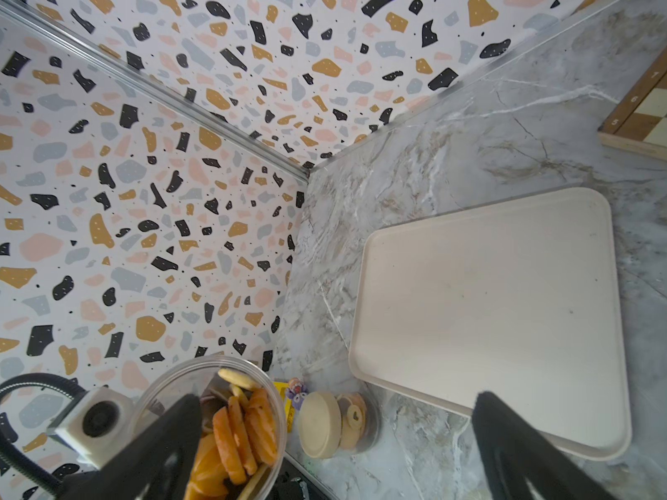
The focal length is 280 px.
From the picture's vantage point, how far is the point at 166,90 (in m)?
0.723

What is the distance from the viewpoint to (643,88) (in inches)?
11.42

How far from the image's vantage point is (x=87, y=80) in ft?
2.130

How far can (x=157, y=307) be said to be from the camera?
70.2 centimetres

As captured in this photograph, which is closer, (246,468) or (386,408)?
(246,468)

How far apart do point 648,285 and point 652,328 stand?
0.127ft

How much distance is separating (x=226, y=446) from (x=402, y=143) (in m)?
0.592

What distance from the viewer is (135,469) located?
2.60 inches

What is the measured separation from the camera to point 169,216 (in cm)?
73.4

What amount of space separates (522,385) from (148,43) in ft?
2.915

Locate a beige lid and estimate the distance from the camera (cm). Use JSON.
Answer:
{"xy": [336, 424], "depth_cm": 39.8}

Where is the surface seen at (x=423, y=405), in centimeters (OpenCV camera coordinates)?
(13.3, 21.3, 41.1)

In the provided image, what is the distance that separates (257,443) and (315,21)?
60.3 cm

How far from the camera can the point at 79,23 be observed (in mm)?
595

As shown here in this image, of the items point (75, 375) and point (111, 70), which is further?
point (111, 70)

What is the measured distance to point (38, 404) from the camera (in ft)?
1.856

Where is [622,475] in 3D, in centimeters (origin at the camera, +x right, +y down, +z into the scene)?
(26.0, 19.0, 24.9)

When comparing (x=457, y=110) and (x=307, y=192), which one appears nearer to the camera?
(x=457, y=110)
